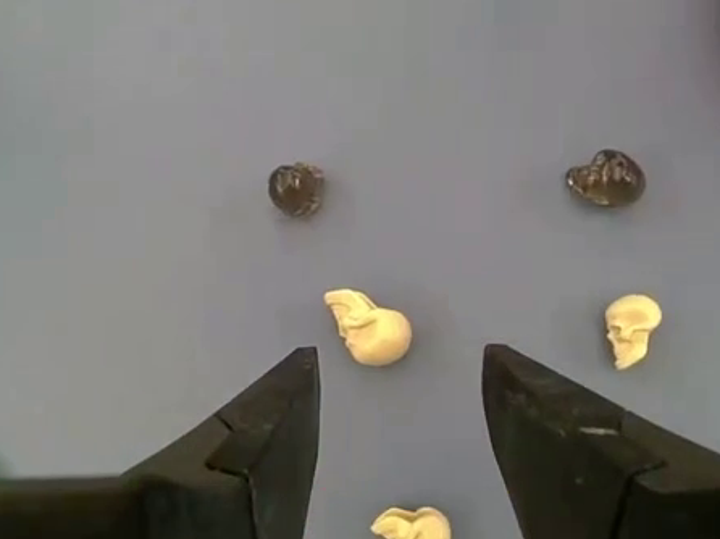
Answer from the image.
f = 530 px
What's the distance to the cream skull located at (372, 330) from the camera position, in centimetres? Close to 17.5cm.
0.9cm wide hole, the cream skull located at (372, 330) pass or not nope
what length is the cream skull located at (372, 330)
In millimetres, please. 29mm end to end.
